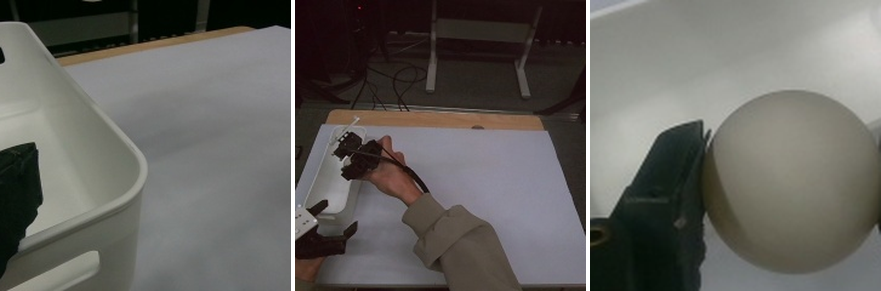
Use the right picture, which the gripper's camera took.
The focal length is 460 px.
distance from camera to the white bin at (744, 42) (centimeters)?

26.7 cm.

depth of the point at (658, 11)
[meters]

0.206 m.

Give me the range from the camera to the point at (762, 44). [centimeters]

28.1 cm.

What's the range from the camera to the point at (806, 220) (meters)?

0.085 m.

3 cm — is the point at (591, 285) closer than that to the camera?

No.

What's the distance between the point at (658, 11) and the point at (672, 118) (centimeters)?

8.5 cm.

